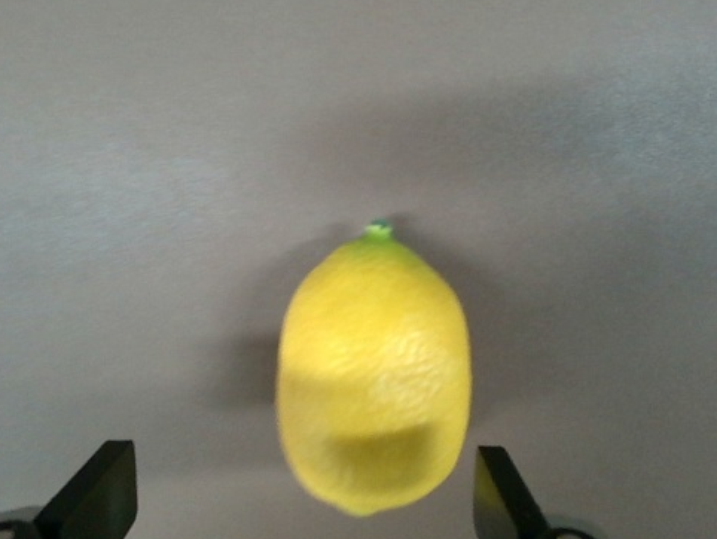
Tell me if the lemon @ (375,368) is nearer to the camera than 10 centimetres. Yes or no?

No

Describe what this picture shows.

A yellow lemon with a green stem end rests on a plain grey surface, with two black gripper fingers visible at the bottom edge.

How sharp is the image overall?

Slightly blurry and soft

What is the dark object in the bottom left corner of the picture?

It is a black gripper finger.

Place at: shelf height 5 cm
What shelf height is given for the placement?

The given shelf height is 5 cm.

